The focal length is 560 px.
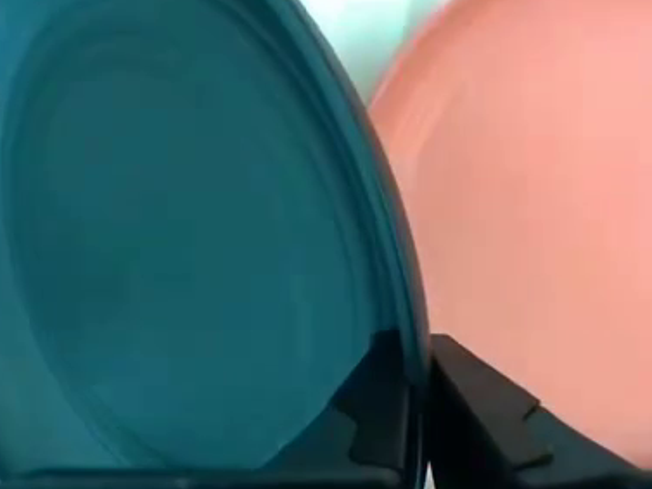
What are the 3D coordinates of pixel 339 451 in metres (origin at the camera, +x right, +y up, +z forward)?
(0.002, -0.022, 0.060)

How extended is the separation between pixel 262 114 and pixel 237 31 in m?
0.016

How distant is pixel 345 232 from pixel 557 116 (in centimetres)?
12.2

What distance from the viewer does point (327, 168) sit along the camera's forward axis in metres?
0.107

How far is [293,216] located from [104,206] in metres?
0.058

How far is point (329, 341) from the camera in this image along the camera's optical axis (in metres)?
0.118

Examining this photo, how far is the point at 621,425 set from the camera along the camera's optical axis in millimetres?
213

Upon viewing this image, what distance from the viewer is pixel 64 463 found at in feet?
0.570

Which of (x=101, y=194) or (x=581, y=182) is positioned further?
(x=581, y=182)

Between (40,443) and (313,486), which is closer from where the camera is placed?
(313,486)

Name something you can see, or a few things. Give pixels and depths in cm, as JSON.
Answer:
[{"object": "black plate", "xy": [137, 239], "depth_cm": 14.2}]

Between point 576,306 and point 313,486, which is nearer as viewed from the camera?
point 313,486

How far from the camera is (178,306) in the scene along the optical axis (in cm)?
14.0

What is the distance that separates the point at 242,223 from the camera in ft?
0.405

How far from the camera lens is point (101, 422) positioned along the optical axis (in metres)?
0.169

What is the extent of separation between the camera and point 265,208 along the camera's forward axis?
4.69 inches

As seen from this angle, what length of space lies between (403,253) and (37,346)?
0.139 meters

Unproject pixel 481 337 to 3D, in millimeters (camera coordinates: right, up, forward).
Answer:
(63, -38, 220)
